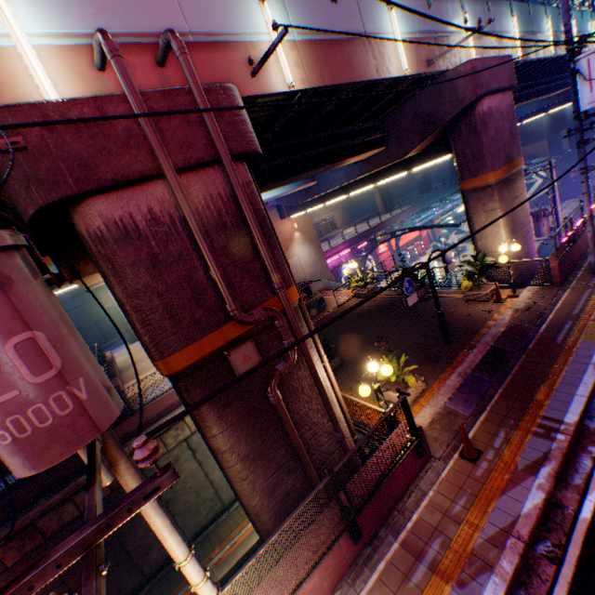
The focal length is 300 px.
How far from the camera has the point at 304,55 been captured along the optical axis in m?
7.66

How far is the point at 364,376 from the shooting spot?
11.0 meters

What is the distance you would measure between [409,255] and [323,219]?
79.4 feet

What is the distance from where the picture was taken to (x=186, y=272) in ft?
17.6

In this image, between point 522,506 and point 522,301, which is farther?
point 522,301

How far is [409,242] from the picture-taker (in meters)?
43.8

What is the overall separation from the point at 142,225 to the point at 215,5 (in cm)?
525

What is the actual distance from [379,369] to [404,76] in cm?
979

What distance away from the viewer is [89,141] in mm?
4477

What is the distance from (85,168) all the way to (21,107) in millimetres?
969

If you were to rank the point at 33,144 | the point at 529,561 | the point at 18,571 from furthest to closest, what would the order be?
the point at 18,571 → the point at 529,561 → the point at 33,144

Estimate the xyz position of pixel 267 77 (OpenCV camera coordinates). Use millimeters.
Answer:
(-718, -5225, 7070)

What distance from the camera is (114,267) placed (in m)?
4.81

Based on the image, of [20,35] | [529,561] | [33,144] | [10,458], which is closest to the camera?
[10,458]

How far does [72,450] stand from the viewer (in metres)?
2.13

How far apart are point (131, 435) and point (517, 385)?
14.7m

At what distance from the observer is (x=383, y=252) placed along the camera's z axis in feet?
132

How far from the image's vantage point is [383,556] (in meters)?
5.74

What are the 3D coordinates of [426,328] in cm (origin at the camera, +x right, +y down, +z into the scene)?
(543, 131, 1255)

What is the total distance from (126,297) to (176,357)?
4.29 feet

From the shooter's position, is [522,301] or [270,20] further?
[522,301]

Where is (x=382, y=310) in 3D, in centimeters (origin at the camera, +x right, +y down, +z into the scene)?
(453, 72, 1586)

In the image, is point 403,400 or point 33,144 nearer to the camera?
point 33,144
